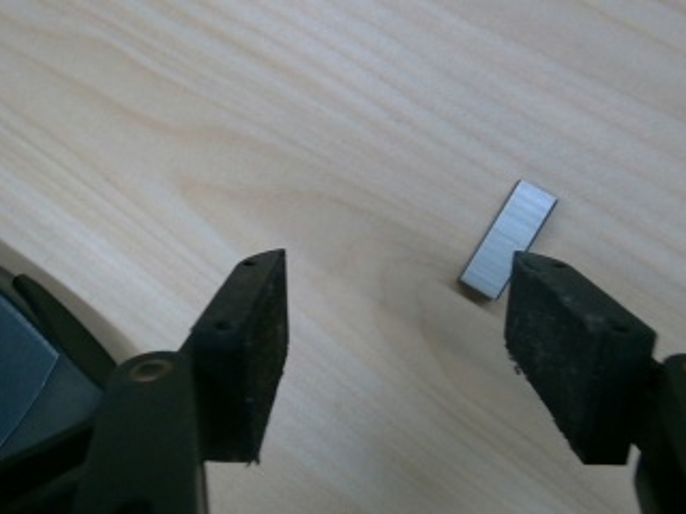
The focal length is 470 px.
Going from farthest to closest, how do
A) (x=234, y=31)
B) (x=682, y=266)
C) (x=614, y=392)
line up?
(x=234, y=31) → (x=682, y=266) → (x=614, y=392)

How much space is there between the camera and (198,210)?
0.161 meters

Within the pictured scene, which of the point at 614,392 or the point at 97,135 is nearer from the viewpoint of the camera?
the point at 614,392

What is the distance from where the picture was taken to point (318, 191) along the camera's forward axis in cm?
15.4

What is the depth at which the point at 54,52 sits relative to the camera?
0.568ft

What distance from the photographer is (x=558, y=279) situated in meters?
0.084

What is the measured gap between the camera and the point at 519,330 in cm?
9.3

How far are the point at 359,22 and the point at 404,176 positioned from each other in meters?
0.054

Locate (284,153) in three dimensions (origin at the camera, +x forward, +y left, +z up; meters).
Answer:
(0.156, 0.020, 0.035)

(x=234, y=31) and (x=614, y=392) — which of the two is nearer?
(x=614, y=392)

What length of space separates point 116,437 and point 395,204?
110mm

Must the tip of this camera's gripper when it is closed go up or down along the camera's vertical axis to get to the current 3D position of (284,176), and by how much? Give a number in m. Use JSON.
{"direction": "up", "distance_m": 0.033}

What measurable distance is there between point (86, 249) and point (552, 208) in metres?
0.156

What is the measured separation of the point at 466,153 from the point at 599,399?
0.095 m

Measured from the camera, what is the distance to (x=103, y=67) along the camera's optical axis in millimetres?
169

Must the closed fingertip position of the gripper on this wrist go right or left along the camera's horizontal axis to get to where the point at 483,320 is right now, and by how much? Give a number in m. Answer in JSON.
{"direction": "right", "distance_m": 0.031}

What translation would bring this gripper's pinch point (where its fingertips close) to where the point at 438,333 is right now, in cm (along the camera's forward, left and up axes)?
(3.4, -1.8, -1.8)

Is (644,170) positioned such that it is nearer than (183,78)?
Yes

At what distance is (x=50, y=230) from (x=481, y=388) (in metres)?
0.159

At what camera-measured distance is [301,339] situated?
0.153 metres

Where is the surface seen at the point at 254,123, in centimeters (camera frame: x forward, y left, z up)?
(15.9, 3.0, 4.5)

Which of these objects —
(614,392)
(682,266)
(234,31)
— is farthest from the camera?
(234,31)

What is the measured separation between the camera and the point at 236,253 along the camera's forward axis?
0.158 m

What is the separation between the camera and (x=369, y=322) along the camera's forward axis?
0.150 meters

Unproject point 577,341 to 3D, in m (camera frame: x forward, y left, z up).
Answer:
(0.072, -0.037, -0.013)

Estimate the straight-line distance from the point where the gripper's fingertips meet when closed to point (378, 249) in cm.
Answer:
3.9

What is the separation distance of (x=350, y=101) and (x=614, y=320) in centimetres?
11.1
